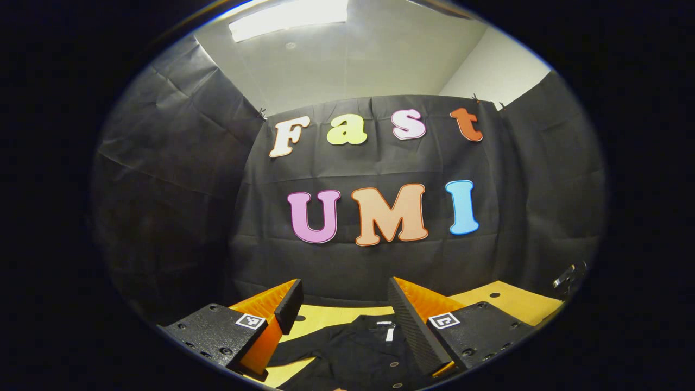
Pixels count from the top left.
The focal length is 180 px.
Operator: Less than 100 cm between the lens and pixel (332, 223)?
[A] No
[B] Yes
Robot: [B] Yes
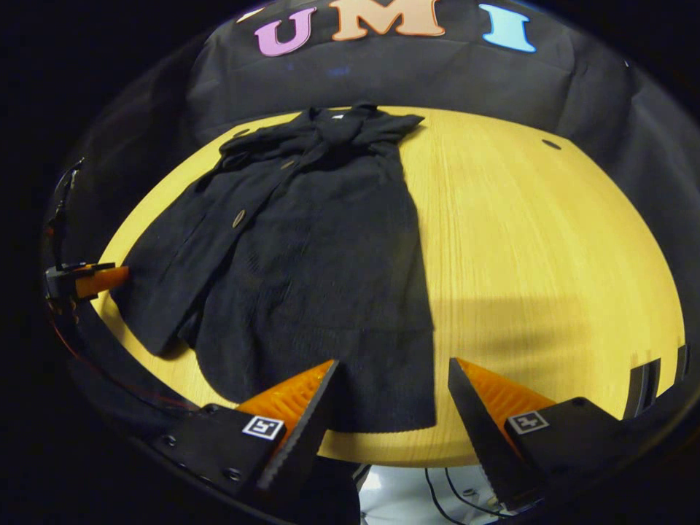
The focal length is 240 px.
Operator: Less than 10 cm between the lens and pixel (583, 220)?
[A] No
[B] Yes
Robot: [A] No
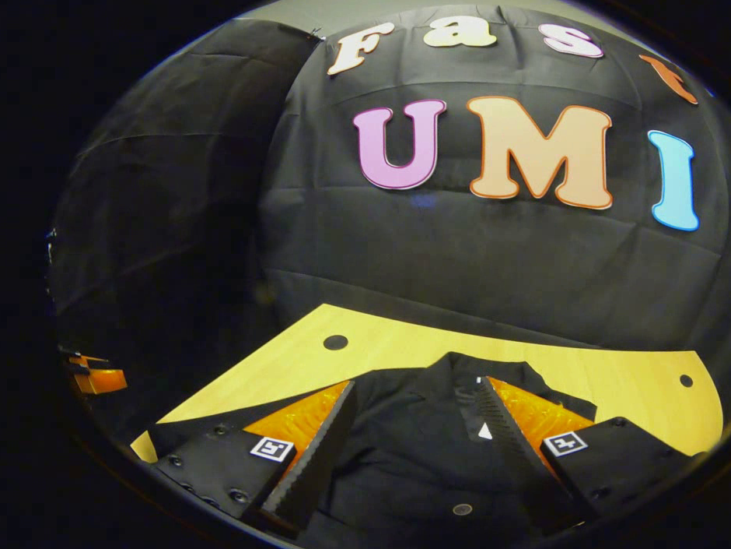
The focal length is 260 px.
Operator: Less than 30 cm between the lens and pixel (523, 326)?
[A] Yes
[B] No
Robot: [B] No
